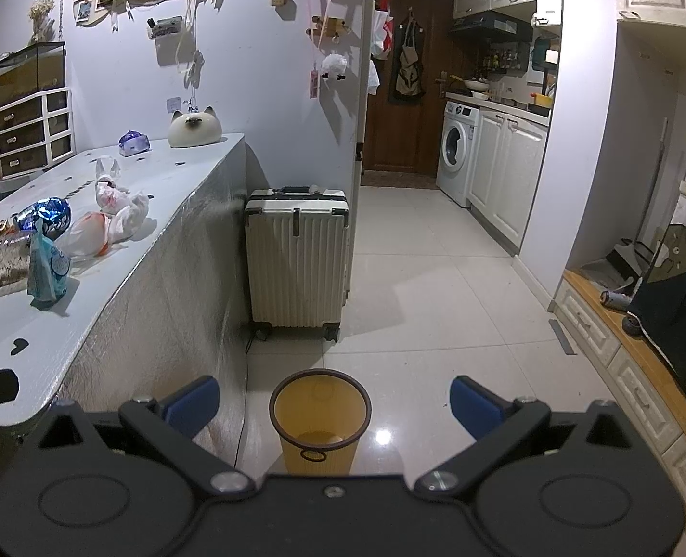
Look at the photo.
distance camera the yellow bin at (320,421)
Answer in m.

approximately 0.99 metres

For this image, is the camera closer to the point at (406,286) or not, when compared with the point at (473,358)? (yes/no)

no

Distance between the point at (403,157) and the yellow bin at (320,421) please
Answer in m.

approximately 2.89 metres

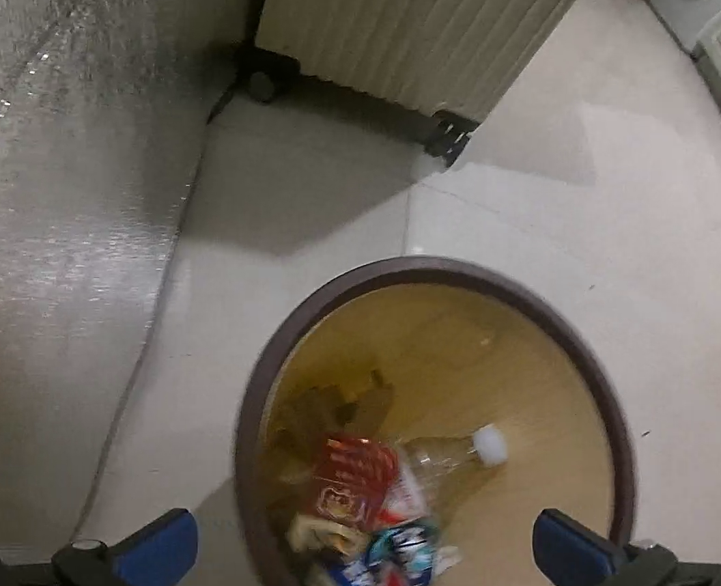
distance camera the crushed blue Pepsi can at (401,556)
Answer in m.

approximately 0.36 metres

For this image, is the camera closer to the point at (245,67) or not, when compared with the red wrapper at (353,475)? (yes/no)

no

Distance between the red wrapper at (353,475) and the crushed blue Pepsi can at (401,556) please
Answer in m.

approximately 0.08 metres

